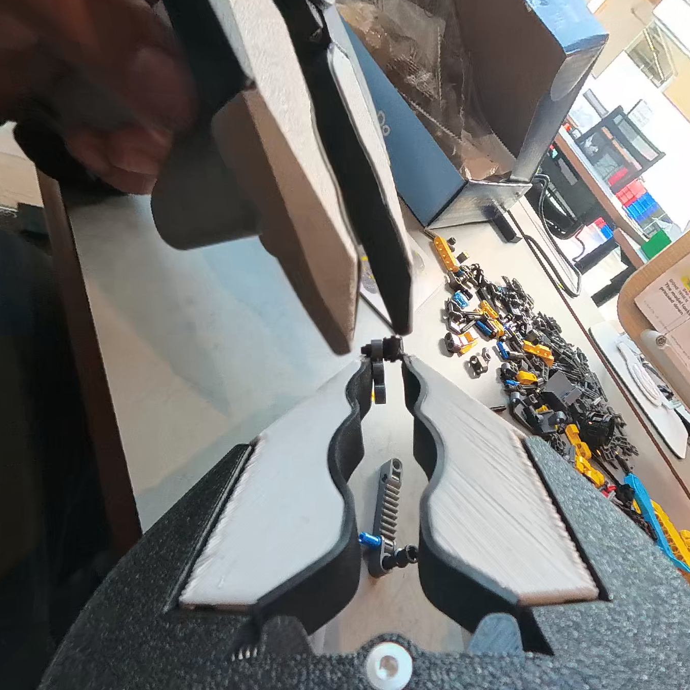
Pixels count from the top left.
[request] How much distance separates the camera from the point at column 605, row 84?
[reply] around 4.88 metres
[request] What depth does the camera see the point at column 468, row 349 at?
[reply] around 0.32 metres
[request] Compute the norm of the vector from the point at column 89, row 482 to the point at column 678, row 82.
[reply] around 6.83 metres
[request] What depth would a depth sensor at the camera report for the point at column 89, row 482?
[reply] around 0.24 metres
